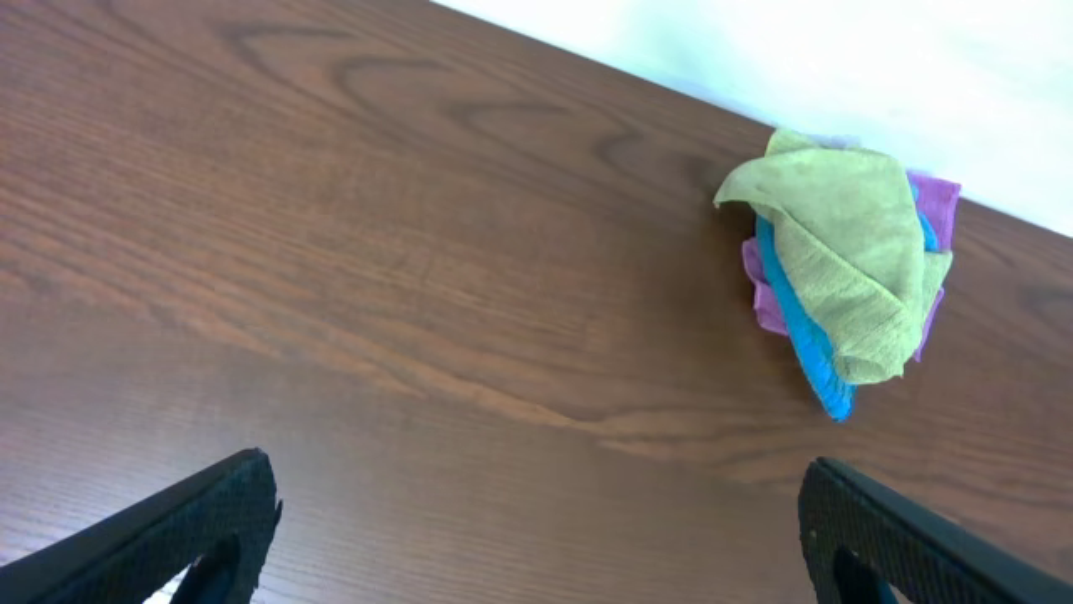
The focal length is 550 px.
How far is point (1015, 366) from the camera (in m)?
0.541
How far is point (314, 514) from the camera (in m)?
0.378
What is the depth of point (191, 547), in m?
0.073
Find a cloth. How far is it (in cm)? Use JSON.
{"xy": [829, 193], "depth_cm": 47.2}
